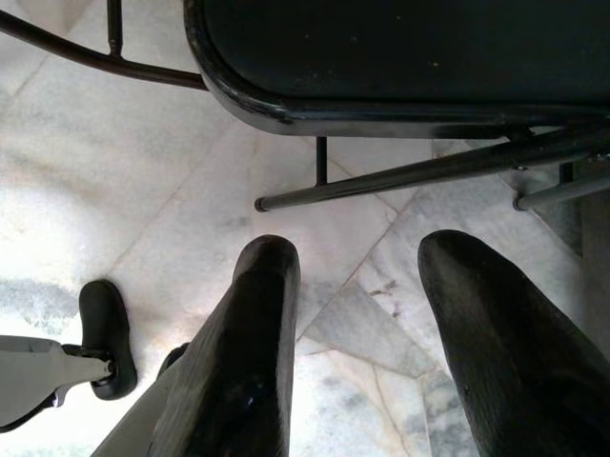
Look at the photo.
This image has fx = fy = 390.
Query: how far apart the black chair legs near 418,172 and point 211,247
Measure in cm.
Result: Roughly 40.5 centimeters.
Query: Tell me the distance from the viewpoint to the tiled floor near 125,190. Measure in cm.
Result: It's about 64.5 centimeters away.
Query: As seen in the photo, which lies farther from the camera: the black chair legs near 418,172 or point 258,86?
Result: The more distant is the black chair legs near 418,172.
